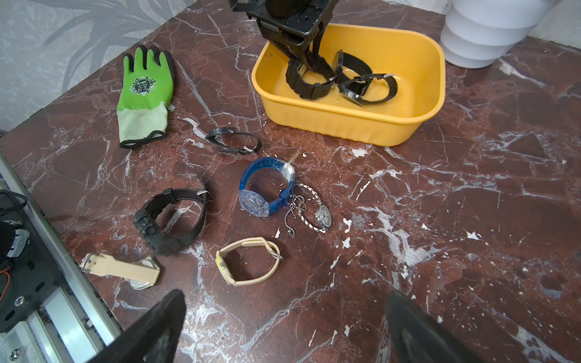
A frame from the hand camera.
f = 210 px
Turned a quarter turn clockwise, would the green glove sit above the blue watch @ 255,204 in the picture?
yes

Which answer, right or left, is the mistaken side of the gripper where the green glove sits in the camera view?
right

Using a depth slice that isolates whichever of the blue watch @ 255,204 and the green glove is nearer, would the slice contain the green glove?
no

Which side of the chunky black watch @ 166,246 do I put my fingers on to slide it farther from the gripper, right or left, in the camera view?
right

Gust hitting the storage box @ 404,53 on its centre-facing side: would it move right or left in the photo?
right

